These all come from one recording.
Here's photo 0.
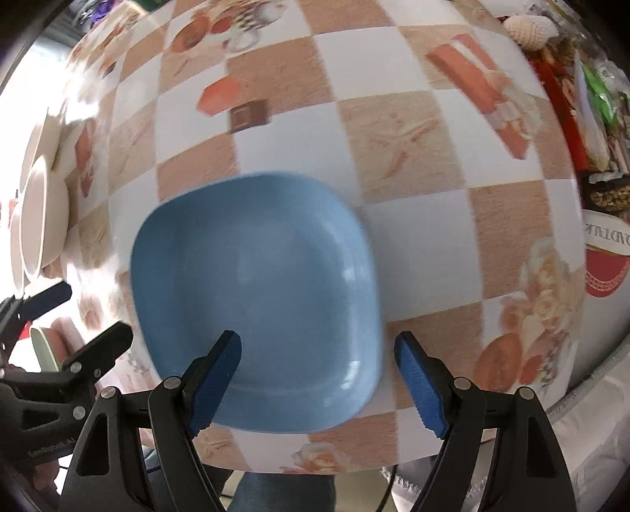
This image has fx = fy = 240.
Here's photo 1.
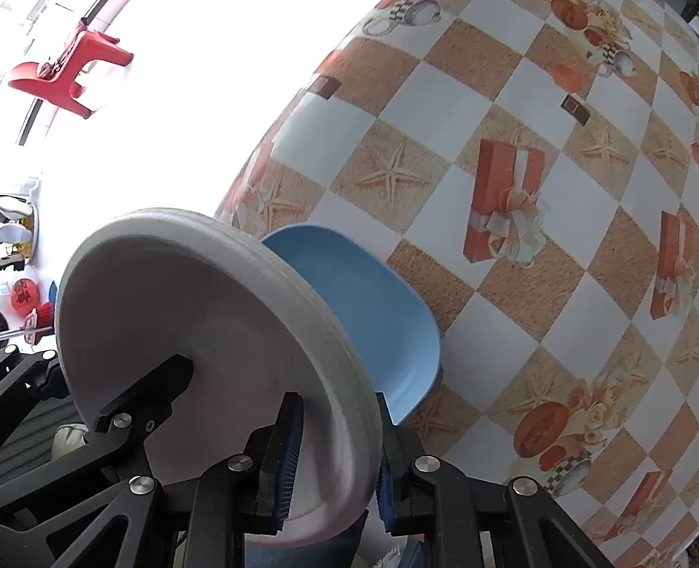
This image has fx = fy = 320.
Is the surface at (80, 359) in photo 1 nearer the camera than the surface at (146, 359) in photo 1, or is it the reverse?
The surface at (80, 359) in photo 1
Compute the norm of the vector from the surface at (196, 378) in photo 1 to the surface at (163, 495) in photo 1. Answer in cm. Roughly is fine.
Roughly 9 cm
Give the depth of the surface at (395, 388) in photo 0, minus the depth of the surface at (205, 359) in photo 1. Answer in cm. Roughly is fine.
-4 cm
